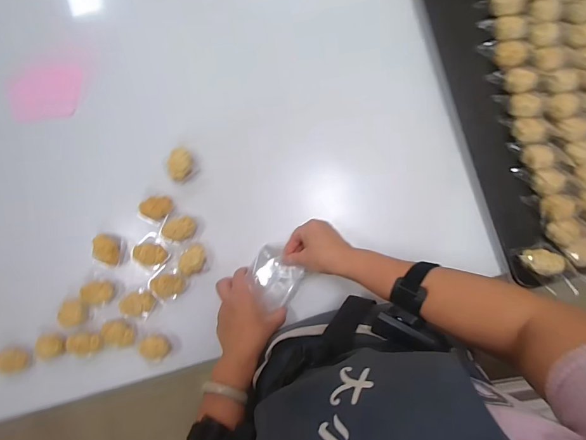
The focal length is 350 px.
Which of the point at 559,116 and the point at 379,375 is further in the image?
the point at 559,116

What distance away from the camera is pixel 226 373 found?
444mm

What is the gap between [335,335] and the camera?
1.337ft

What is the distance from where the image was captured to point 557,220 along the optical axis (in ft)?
1.798

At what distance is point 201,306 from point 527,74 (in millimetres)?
632

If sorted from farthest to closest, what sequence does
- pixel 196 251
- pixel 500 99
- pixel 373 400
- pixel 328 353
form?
pixel 500 99 > pixel 196 251 > pixel 328 353 > pixel 373 400

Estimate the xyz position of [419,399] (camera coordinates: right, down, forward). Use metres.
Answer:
(0.086, 0.123, 0.242)

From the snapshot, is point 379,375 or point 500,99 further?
point 500,99

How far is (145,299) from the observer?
548mm

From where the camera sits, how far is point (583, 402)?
229 mm

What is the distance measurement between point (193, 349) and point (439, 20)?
2.352ft

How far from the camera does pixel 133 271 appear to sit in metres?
0.585

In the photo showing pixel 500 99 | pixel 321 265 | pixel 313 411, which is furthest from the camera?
pixel 500 99

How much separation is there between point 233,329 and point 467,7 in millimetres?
656

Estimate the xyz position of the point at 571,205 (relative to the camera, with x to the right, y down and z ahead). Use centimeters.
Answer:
(41.7, -2.0, 54.7)

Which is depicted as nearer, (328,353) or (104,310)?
(328,353)

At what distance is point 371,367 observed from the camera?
282 millimetres

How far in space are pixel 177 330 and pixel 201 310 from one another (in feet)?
0.164

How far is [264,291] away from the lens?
54.8cm

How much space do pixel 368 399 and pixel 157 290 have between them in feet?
1.279

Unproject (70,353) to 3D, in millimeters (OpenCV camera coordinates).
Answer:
(-362, 217, 555)

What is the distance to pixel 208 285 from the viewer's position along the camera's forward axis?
23.00 inches

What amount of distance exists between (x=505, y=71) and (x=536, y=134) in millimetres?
113
